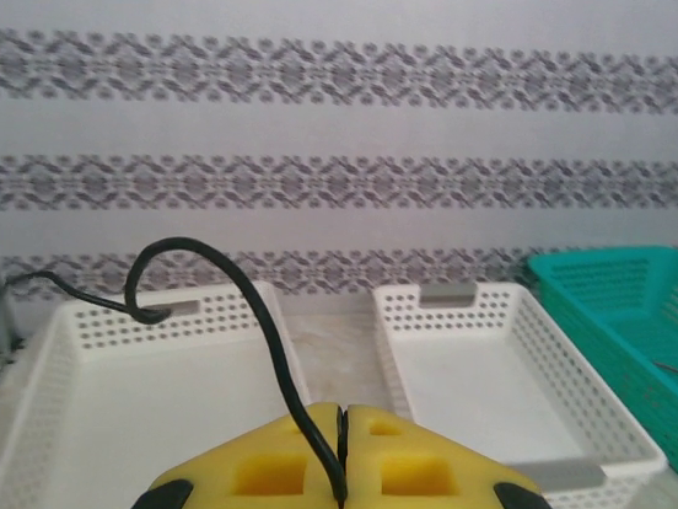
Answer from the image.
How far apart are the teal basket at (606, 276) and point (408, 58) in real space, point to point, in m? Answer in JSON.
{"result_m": 0.434}
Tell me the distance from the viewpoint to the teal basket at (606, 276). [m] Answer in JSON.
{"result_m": 0.710}
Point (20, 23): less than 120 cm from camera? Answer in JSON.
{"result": true}
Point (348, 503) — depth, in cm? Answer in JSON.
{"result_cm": 6.3}
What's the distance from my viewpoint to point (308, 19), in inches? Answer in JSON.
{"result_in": 20.9}
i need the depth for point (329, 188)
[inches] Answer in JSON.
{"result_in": 24.7}
